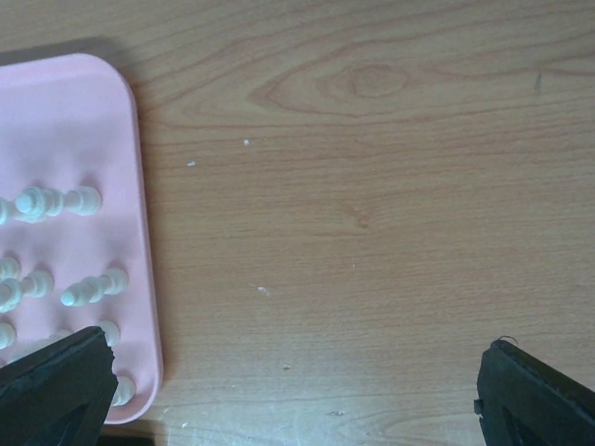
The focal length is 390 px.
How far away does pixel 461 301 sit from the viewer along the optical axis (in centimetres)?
20.5

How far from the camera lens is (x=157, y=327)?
22.9cm

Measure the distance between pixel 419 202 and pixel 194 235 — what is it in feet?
0.42

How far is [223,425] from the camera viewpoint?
235 millimetres

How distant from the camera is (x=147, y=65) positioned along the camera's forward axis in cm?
22.6

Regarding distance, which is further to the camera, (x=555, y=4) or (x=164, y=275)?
(x=164, y=275)

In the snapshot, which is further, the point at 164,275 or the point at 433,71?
the point at 164,275

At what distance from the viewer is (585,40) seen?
18.5 cm

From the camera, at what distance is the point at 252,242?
0.22 m

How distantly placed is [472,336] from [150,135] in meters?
0.21

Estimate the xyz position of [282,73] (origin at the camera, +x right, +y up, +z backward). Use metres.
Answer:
(-0.008, 0.083, -0.212)

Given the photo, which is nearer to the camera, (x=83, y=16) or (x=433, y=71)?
(x=433, y=71)

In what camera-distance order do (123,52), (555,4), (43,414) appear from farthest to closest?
(123,52), (555,4), (43,414)

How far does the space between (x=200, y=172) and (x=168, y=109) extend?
4.2 centimetres

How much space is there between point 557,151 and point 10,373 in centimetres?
22.7

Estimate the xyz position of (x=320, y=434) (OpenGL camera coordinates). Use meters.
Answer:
(0.013, -0.123, -0.224)

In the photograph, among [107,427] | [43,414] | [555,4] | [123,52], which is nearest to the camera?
[43,414]

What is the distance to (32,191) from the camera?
194mm

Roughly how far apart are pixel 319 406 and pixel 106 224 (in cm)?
16.8

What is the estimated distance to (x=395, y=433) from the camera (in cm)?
21.6

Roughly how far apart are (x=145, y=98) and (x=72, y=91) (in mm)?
48

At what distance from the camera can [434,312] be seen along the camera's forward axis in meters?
0.21

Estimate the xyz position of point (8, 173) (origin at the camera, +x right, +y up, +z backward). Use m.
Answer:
(-0.188, 0.032, -0.246)
